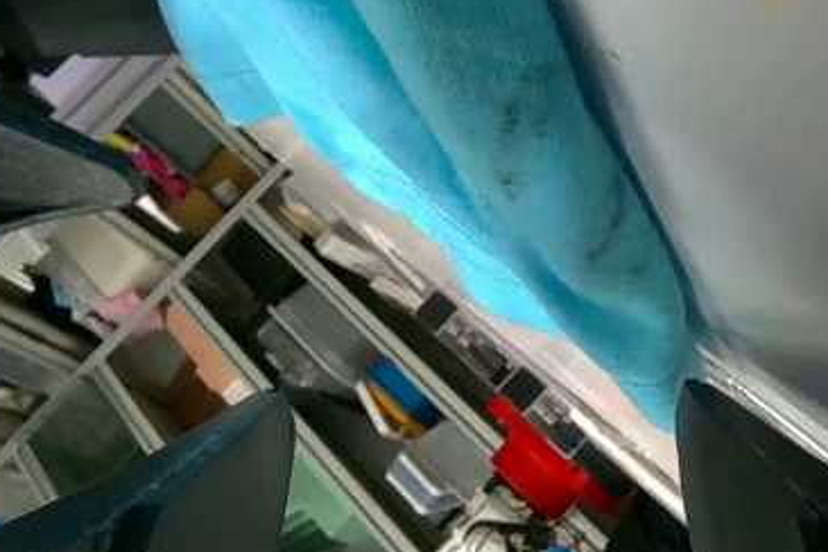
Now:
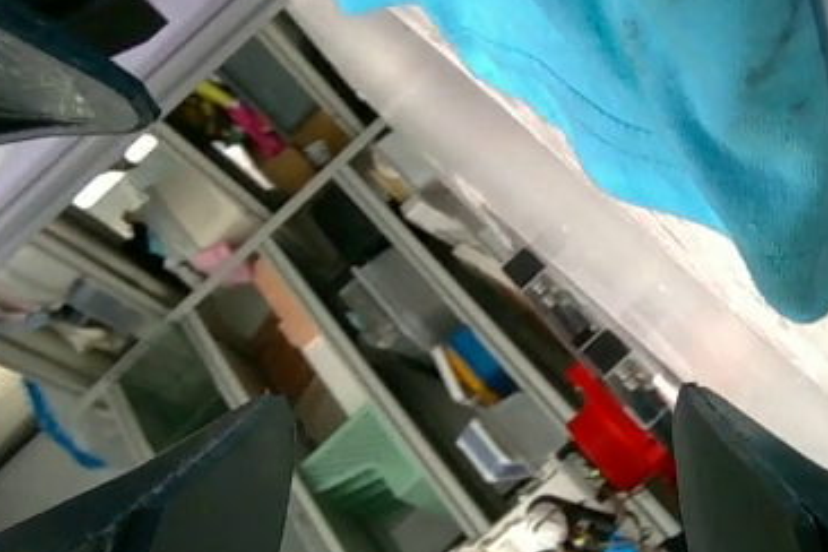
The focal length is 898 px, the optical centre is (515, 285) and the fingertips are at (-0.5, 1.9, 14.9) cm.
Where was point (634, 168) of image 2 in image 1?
[508, 292]
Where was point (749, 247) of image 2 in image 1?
[617, 376]
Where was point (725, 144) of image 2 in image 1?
[581, 293]
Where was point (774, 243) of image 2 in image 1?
[637, 374]
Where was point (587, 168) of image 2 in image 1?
[465, 284]
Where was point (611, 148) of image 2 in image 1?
[485, 273]
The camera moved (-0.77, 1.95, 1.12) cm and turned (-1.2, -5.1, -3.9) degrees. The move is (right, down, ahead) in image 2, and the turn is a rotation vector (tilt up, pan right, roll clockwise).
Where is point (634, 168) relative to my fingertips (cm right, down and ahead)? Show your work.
Match in image 1: (508, 292)
Lens distortion: small
Without the rotation = (508, 292) rotated by (1.2, 5.1, 3.9) degrees = (588, 275)
Disparity in y = 275 - 168 = 107 px
Pixels from centre = 275 - 285 = -10 px
Depth = (focal length * move down - pixels from centre * move ahead) / disparity = (898 * 1.95 - (-10) * 1.12) / 107 = (1751.1 - (-11.2)) / 107 = 1762.3 / 107 = 16.5 cm
Right of the camera = (x - centre x) * depth / focal length = (634 - 515) * 16.5 / 898 = 2.2 cm
Down from the camera = (y - centre y) * depth / focal length = (168 - 285) * 16.5 / 898 = -2.1 cm
From the fingertips = (right, down, depth) - fingertips = (2.2, -2.1, 16.5) - (-0.5, 1.9, 14.9) = (2.7, -4.0, 1.6) cm
Between the fingers? no
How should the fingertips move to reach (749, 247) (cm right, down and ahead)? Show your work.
Match in image 1: (617, 376)
Lens distortion: small
Without the rotation = (617, 376) rotated by (1.2, 5.1, 3.9) degrees = (693, 368)
Disparity in y = 368 - 247 = 121 px
Pixels from centre = 368 - 285 = 83 px
Depth = (focal length * move down - pixels from centre * move ahead) / disparity = (898 * 1.95 - 83 * 1.12) / 121 = (1751.1 - 92.96) / 121 = 1658.14 / 121 = 13.7 cm
Right of the camera = (x - centre x) * depth / focal length = (749 - 515) * 13.7 / 898 = 3.6 cm
Down from the camera = (y - centre y) * depth / focal length = (247 - 285) * 13.7 / 898 = -0.6 cm
From the fingertips = (right, down, depth) - fingertips = (3.6, -0.6, 13.7) - (-0.5, 1.9, 14.9) = (4.1, -2.5, -1.2) cm
Between the fingers? no
